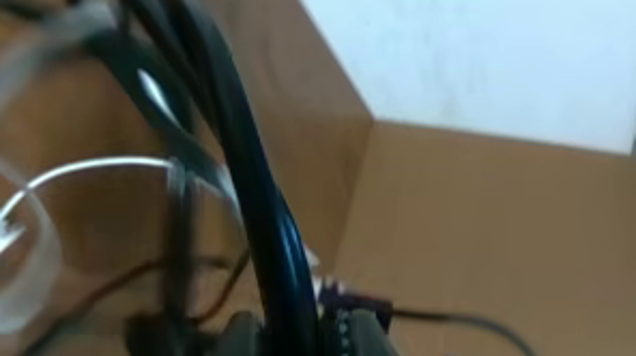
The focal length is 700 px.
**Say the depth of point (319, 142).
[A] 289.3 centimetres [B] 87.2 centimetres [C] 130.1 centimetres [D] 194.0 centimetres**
B

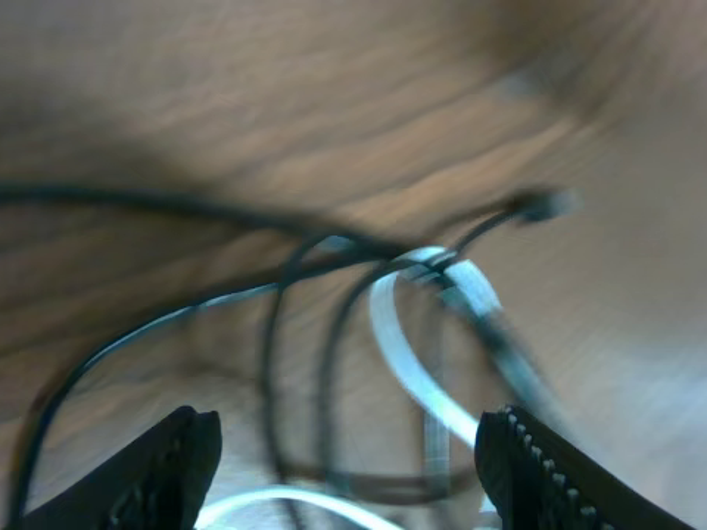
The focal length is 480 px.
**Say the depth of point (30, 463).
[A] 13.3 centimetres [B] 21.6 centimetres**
A

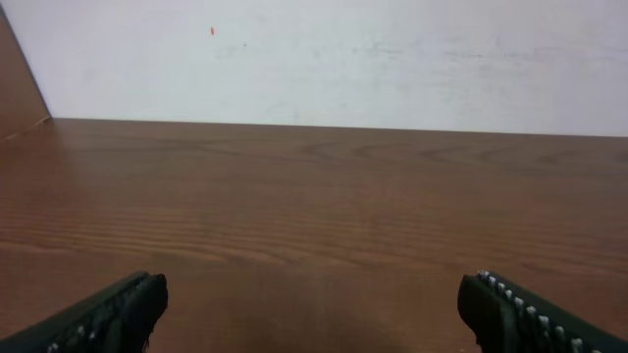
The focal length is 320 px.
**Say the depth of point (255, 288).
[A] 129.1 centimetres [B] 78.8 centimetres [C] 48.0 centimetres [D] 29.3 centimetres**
D

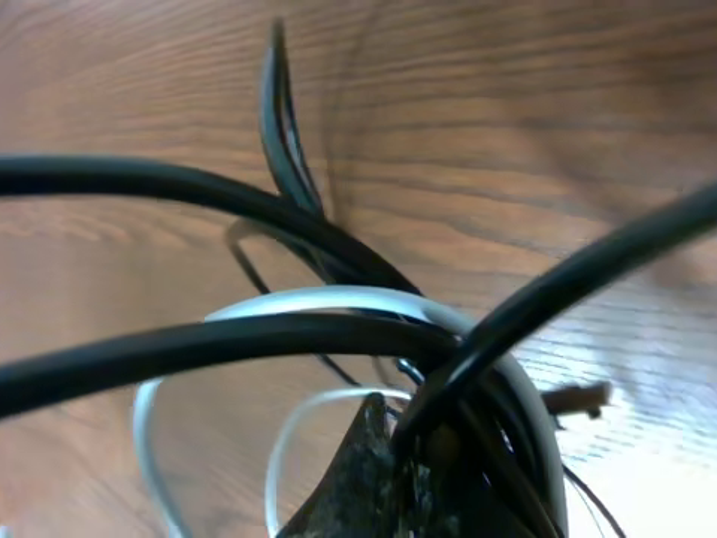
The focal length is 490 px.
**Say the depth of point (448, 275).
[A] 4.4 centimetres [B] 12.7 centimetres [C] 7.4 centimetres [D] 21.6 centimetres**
D

